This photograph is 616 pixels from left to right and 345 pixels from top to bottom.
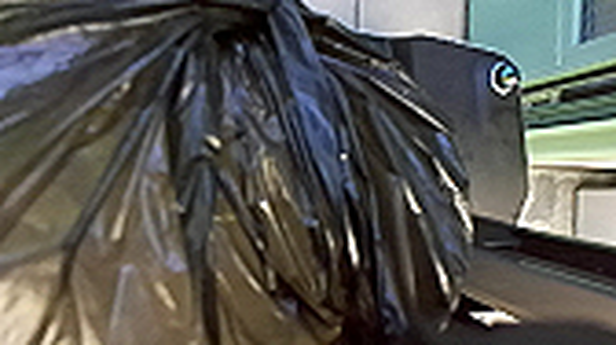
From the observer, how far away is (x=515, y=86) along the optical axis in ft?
1.888

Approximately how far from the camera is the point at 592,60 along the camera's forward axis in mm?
639

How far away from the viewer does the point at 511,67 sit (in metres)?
0.566

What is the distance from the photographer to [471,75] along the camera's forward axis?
1.809 ft

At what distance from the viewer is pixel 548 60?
0.701 m

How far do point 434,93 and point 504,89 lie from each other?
0.464 feet

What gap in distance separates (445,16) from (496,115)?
0.458 metres

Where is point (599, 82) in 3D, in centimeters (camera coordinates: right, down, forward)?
(56.3, -17.4, 64.1)

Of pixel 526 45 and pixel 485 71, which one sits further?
pixel 526 45

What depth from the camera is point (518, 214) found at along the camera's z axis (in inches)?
22.17

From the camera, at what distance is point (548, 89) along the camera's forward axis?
2.314 feet

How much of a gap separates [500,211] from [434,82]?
238 mm

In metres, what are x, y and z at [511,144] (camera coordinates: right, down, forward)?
(0.350, -0.048, 0.571)

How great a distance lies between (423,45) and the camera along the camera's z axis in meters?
0.526

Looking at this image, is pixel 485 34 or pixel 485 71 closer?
pixel 485 71

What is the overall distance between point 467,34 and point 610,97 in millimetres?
401

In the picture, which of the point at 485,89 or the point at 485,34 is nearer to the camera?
the point at 485,89

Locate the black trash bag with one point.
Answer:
(265, 185)
